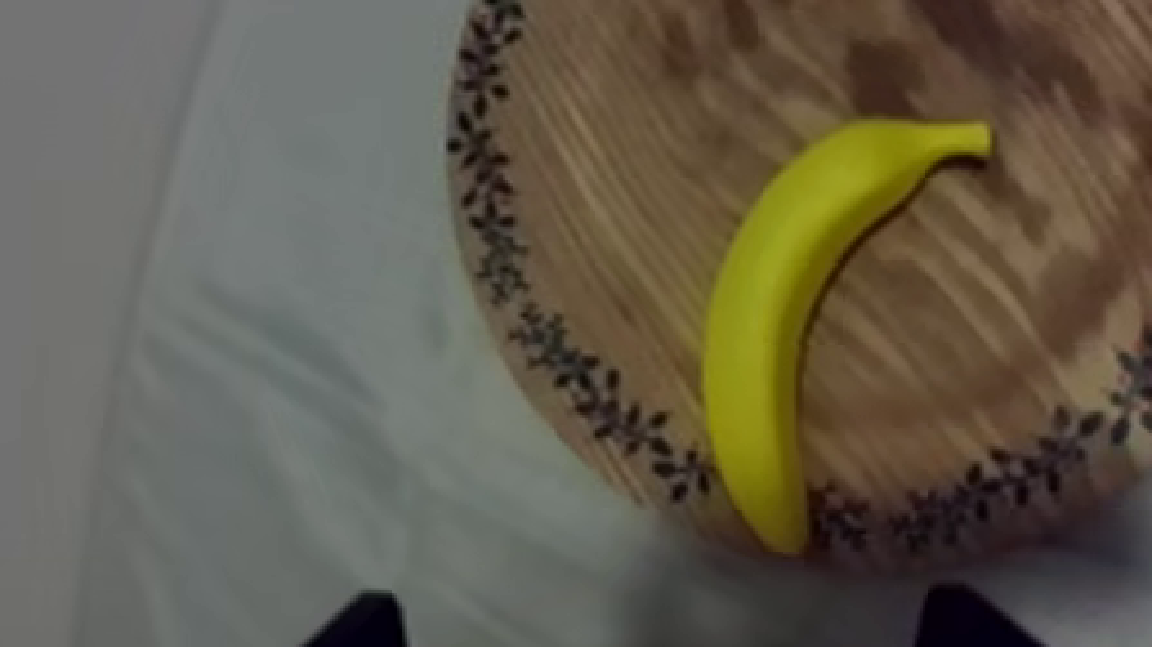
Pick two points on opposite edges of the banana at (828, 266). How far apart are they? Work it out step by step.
Real size ≈ 14.1 cm
Edges: (726, 486), (896, 122)
Size in pixels = √((896 − 726)² + (486 − 122)²) = 402 px
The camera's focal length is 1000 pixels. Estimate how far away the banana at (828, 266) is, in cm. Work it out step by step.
Depth = focal length × real size ÷ size in pixels = 1000 × 14.1 ÷ 402 = 35.1 cm
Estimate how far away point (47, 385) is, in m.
0.493
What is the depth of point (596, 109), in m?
0.402
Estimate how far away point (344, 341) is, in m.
0.473
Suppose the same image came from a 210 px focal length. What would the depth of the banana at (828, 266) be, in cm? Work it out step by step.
Depth = focal length × real size ÷ size in pixels = 210 × 14.1 ÷ 402 = 7.4 cm
